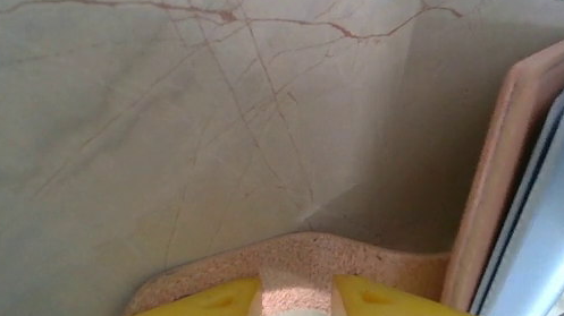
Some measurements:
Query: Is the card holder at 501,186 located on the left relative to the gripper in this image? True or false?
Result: False.
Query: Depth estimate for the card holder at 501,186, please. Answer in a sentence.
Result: The card holder at 501,186 has a depth from the camera of 0.091 m.
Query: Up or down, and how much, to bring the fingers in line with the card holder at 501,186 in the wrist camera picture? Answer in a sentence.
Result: Seen from the wrist camera, the card holder at 501,186 sits off the gripper axis vertically, at 0.022 m up.
